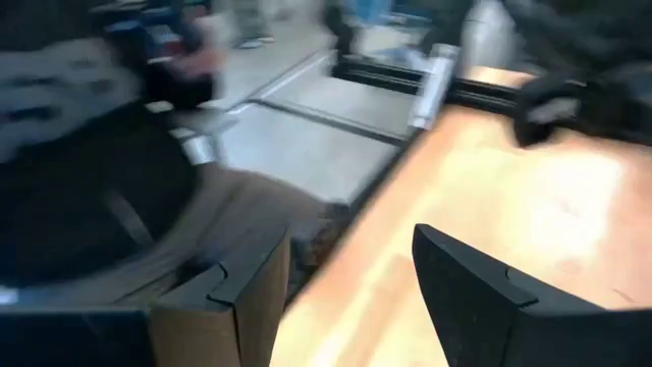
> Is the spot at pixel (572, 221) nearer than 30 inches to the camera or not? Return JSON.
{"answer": true}
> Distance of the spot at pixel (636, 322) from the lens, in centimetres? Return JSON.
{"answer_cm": 3.9}
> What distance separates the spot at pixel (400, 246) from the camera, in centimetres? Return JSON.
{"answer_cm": 39.6}
